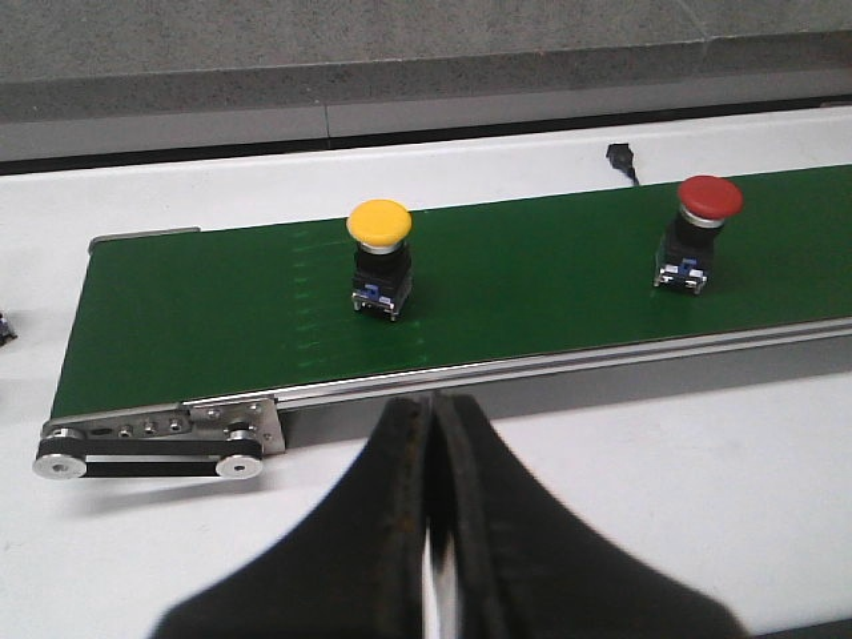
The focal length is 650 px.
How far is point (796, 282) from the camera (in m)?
0.444
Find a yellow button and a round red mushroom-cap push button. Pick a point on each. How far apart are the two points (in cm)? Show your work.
Yellow button: pixel (380, 222), depth ≈ 38.0 cm
Round red mushroom-cap push button: pixel (708, 196), depth ≈ 39.9 cm
Offset in the image plane ≈ 19.9 cm
Depth offset = 39.9 - 38.0 = 1.9 cm
Total distance = √(offset in the image plane² + depth offset²) = √(19.9² + 1.9²) = 20.0 cm
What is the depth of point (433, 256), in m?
0.464
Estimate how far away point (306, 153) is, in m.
0.656
